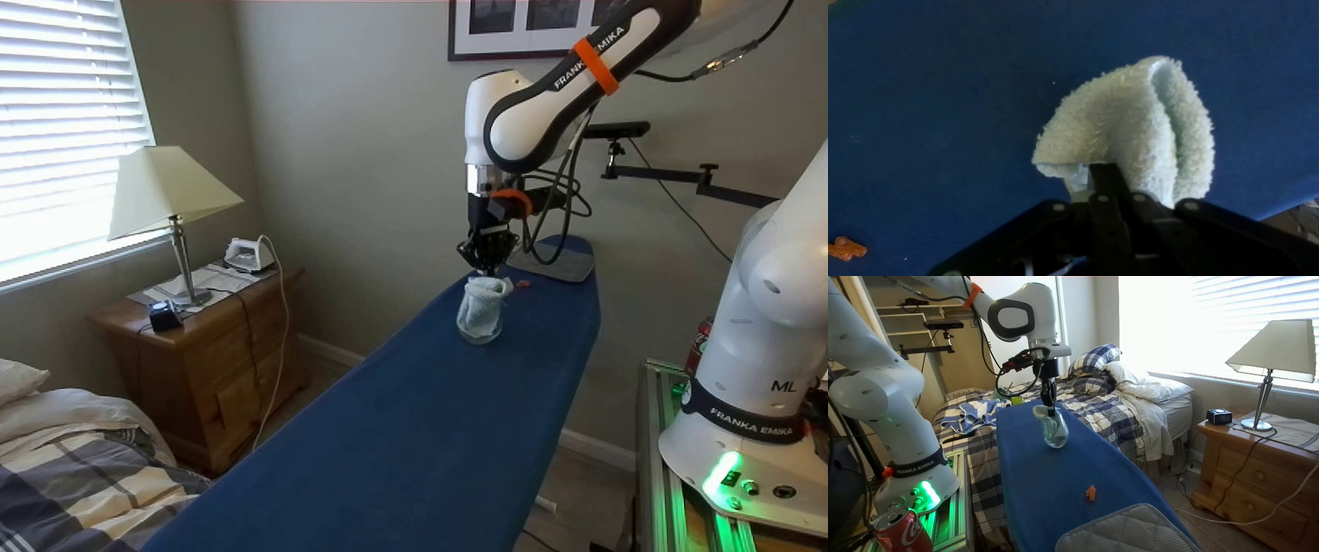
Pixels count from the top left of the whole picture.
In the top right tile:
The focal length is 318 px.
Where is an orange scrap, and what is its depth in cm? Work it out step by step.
Position in the image: (845, 248)
Opposite edges: (829, 243), (864, 256)
Apparent size = √((864 - 829)² + (256 - 243)²) = 37 px
Real size ≈ 3.8 cm
Distance from the camera = focal length × real size / apparent size = 318 × 3.8 / 37 = 32.7 cm
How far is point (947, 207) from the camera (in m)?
0.303
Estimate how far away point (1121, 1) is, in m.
0.255
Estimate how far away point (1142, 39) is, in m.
0.261
